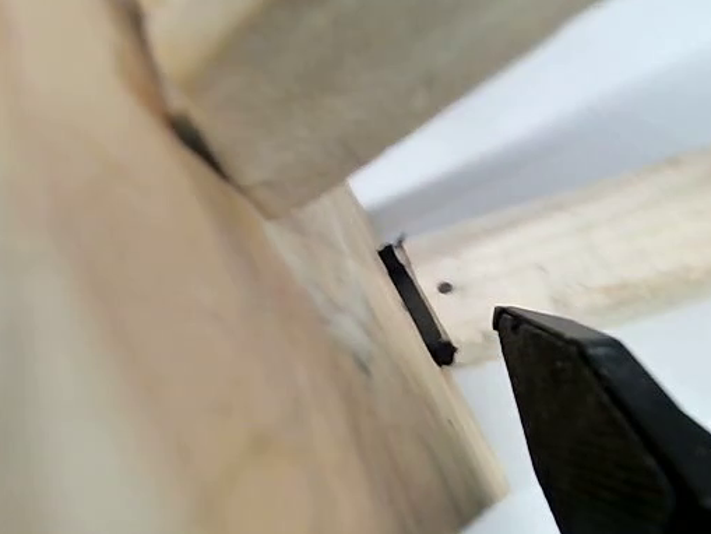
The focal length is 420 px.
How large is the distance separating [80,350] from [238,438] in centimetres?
2.6

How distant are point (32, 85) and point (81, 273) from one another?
24 millimetres

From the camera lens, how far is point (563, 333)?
6.9 cm

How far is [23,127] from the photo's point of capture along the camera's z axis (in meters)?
0.068

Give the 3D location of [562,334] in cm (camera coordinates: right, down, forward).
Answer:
(3.4, 1.1, 6.9)

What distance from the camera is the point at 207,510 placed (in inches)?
2.14

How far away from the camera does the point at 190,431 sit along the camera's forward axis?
61mm

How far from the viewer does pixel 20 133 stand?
67 mm

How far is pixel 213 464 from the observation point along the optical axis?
59 millimetres

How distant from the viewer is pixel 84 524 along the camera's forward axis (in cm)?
4.6

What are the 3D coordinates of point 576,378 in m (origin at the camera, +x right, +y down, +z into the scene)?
(0.036, 0.018, 0.068)

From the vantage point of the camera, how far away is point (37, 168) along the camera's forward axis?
6.6 centimetres

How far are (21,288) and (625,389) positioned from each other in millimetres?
79

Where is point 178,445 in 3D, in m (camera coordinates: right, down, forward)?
(-0.024, 0.025, 0.059)

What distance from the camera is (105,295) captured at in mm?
61
